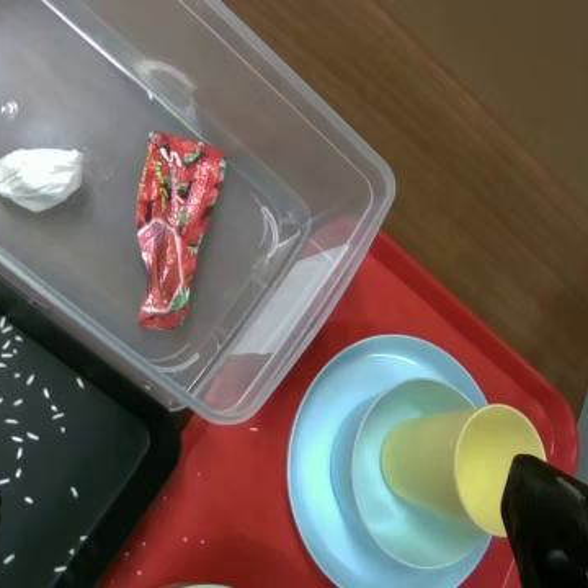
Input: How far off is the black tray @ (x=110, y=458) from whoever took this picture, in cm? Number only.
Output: 32
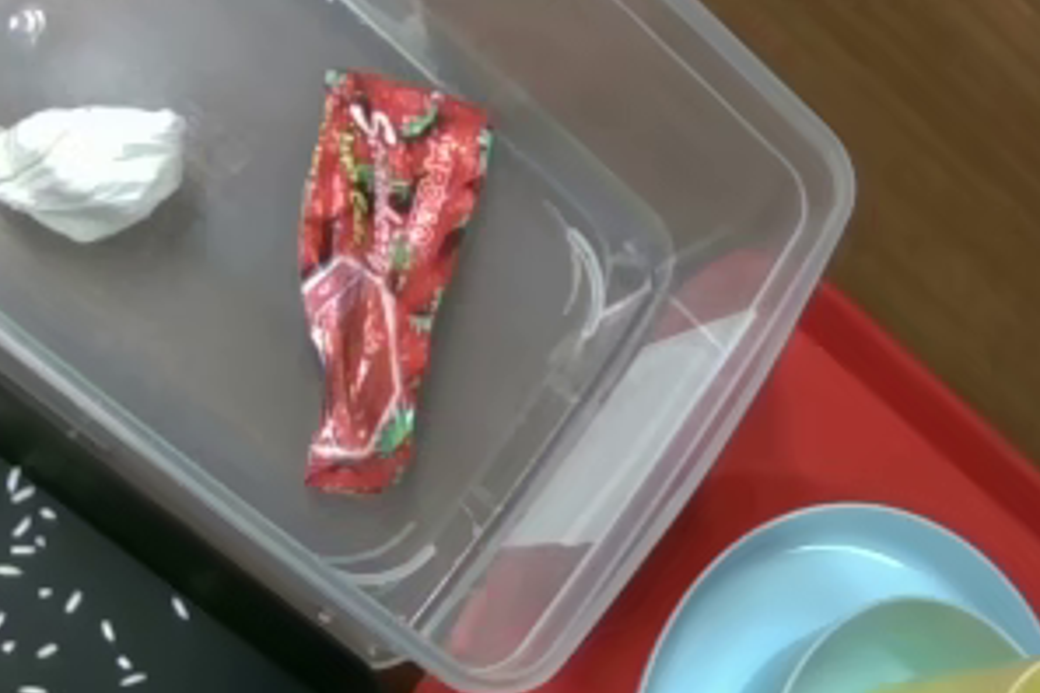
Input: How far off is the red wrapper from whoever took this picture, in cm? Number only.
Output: 36
